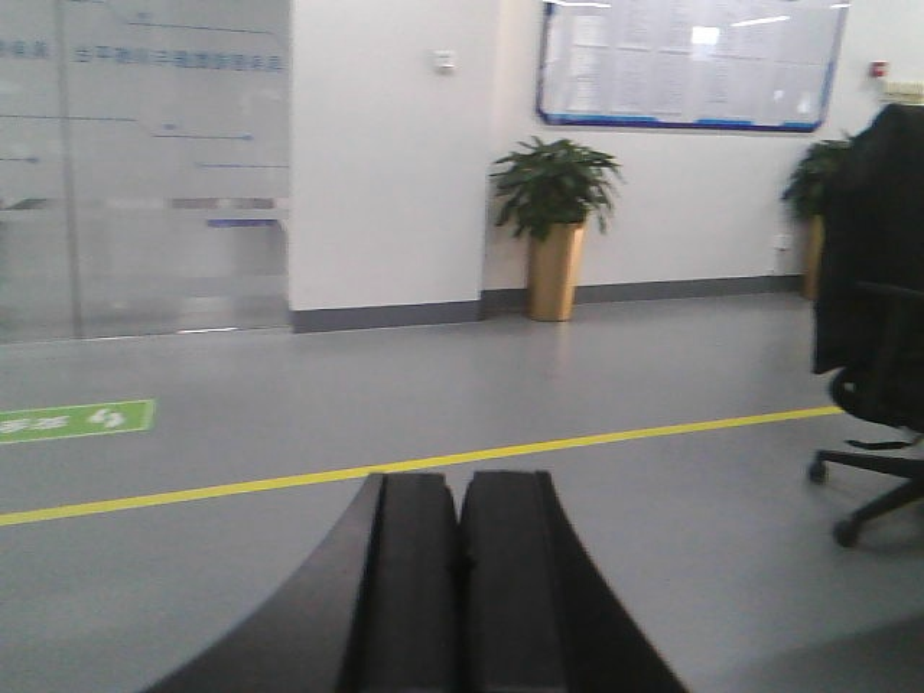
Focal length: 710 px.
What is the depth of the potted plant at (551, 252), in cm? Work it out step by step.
Real span: about 91.0 cm
Edge pixels: (548, 320), (557, 140)
Apparent span = sqrt((557 - 548)^2 + (320 - 140)^2) = 180 px
Depth = focal length * real span / apparent span = 710 * 91.0 / 180 = 358.9 cm
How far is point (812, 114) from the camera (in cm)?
432.1
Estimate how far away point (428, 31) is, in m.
3.196
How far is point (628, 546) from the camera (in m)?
1.737
